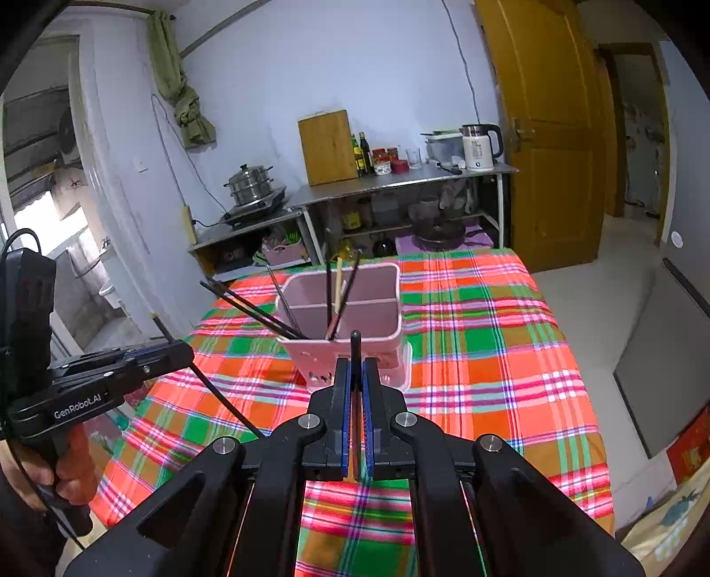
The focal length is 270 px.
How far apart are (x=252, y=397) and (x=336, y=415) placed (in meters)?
0.350

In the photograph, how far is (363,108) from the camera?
1.357 m

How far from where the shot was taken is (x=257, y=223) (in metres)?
1.302

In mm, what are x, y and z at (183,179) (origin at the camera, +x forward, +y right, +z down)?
(1315, -1031, -721)

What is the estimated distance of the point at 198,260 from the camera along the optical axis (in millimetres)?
1462

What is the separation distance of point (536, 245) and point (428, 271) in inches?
52.28

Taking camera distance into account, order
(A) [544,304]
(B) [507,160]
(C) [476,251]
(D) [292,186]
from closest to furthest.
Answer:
1. (A) [544,304]
2. (C) [476,251]
3. (B) [507,160]
4. (D) [292,186]

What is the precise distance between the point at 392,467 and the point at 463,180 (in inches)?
64.35

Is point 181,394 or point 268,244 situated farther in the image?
point 268,244

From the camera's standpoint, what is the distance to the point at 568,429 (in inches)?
8.28

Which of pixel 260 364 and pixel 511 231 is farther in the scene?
pixel 511 231

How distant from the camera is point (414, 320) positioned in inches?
16.83

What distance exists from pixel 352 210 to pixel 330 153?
385 millimetres

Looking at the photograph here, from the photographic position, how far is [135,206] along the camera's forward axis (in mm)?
994

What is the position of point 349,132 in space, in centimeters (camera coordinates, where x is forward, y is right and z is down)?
(139.7, -2.0, -97.6)

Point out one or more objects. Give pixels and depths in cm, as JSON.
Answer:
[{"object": "pink divided holder", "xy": [309, 354], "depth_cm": 31.9}, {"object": "black chopstick", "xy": [356, 343], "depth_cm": 11.7}]

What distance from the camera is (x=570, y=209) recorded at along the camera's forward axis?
49.34 inches

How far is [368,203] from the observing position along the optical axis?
5.224ft
